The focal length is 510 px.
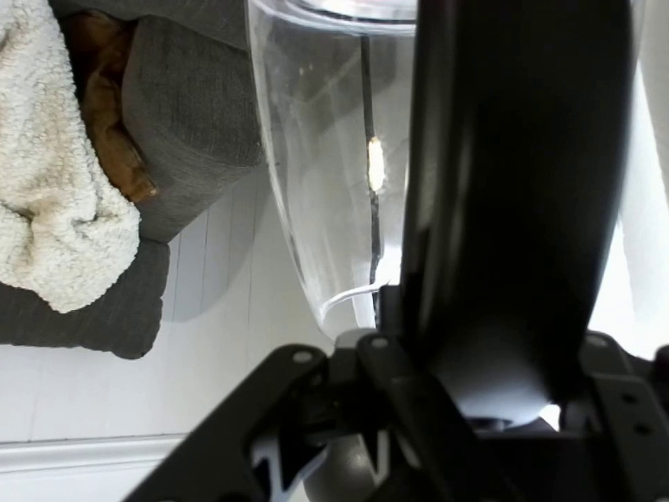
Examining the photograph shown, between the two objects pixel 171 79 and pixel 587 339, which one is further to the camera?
pixel 171 79

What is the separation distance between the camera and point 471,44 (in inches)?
3.44

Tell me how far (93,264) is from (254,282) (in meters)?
0.715

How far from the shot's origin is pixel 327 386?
116 millimetres

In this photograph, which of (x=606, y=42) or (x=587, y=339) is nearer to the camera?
(x=606, y=42)

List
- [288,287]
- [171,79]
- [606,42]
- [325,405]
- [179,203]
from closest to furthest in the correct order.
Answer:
[606,42] < [325,405] < [171,79] < [179,203] < [288,287]

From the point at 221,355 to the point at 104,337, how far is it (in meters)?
0.430

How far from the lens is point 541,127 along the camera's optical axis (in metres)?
0.090

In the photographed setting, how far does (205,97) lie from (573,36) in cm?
90.4

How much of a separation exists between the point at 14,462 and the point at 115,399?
271mm

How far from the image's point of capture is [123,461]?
1.158m

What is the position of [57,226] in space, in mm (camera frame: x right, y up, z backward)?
(-506, 44, -976)

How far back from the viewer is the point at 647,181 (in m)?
0.285

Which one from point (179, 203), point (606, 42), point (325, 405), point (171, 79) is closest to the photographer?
point (606, 42)

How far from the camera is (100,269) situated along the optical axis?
108.4 centimetres

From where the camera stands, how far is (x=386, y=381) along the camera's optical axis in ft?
0.333

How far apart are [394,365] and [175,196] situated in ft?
3.404

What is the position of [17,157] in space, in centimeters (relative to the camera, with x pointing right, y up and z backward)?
(-53.6, 15.8, -90.8)

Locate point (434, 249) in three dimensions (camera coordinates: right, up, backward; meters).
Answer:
(0.020, 0.000, -0.102)

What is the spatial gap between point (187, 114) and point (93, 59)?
210 millimetres

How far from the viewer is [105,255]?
1070mm

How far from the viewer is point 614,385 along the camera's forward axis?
95 mm
